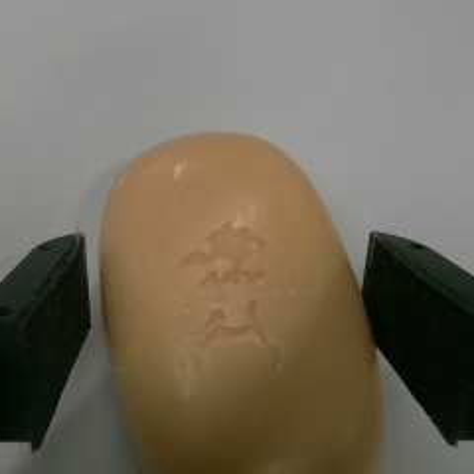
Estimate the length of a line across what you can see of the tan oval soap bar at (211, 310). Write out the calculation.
Physical size ≈ 5.1 cm
Edges: (104, 321), (358, 296)
Size in pixels = √((358 − 104)² + (321 − 296)²) = 255 px
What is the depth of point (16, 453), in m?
0.095
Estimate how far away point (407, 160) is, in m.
0.130
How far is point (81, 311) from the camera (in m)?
0.089
